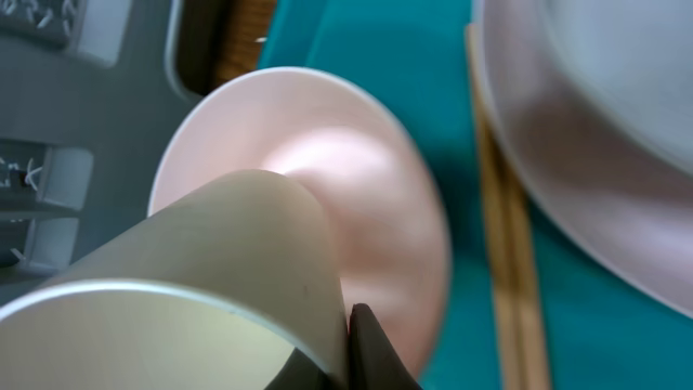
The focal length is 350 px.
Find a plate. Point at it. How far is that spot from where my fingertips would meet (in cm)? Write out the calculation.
Where the fingertips would meet: pixel (342, 323), depth ≈ 9.5 cm
Plate: pixel (612, 194), depth ≈ 10.5 cm
Ahead = object depth − fingertip depth = 10.5 − 9.5 = 1.0 cm
Right of the fingertips ≈ 8.1 cm
Down from the fingertips ≈ -3.5 cm
Straight-line distance = √(ahead² + right² + down²) = √(1.0² + 8.1² + (-3.5)²) = 8.9 cm
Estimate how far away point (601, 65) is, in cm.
10.8
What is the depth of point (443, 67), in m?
0.14
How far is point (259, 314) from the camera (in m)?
0.06
